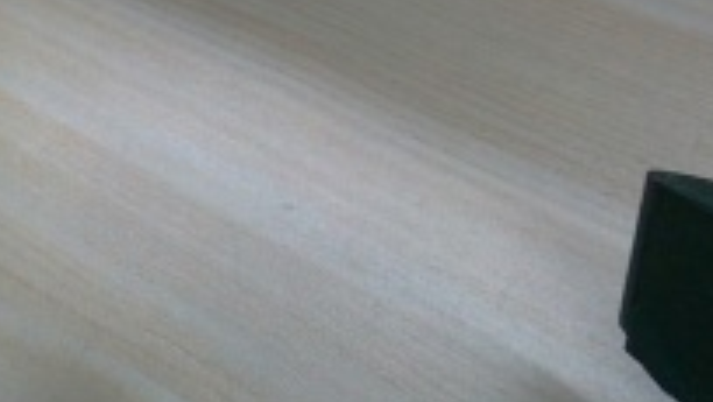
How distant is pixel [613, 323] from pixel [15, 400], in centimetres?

Approximately 8.8 cm

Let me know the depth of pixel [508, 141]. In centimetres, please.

Approximately 13.9 cm

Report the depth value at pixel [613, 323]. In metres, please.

Approximately 0.121 m

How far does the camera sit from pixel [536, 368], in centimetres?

Approximately 11.7 cm

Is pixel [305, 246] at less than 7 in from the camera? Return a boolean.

True

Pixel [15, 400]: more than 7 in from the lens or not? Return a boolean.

False

